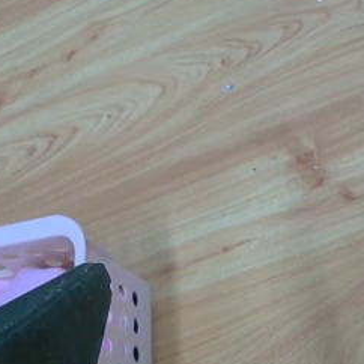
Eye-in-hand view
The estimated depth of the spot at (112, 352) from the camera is 289 millimetres.
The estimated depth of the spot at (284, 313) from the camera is 310 millimetres.
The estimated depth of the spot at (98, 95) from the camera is 429 millimetres.
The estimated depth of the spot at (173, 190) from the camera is 371 millimetres.
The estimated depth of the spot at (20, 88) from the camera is 465 millimetres.
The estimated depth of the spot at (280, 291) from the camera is 316 millimetres.
